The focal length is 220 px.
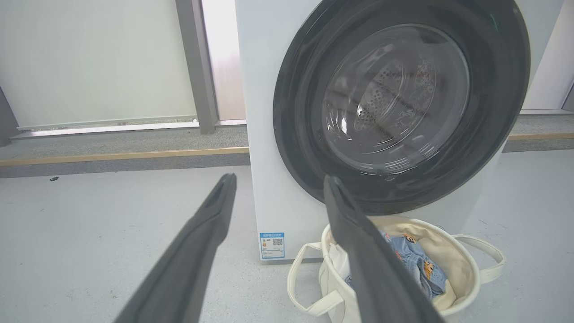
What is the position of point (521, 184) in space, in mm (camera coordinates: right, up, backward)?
(1156, -143, -1027)

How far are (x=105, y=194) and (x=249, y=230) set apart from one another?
2.597ft

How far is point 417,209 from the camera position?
1.953 feet

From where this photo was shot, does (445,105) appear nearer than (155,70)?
Yes

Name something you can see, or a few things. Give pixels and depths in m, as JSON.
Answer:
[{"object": "white washing machine", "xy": [269, 135], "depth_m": 0.483}, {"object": "cream basket", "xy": [462, 269], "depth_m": 0.457}, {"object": "blue printed clothes", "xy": [414, 262], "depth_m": 0.446}]

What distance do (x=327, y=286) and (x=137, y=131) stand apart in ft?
4.730

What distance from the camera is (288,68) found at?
387 millimetres

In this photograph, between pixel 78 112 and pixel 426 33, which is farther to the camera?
pixel 78 112

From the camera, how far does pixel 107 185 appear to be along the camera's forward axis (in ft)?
3.712

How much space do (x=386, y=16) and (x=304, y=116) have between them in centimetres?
22.7

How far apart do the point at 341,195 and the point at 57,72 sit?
6.006ft

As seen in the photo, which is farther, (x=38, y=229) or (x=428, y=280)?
(x=38, y=229)

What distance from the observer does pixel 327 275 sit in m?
0.481

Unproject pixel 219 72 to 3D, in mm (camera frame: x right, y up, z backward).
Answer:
(-395, 491, -1309)

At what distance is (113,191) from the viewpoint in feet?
3.560

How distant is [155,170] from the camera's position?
1.303 m

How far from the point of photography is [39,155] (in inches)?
46.35

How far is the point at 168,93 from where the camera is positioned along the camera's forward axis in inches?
53.39
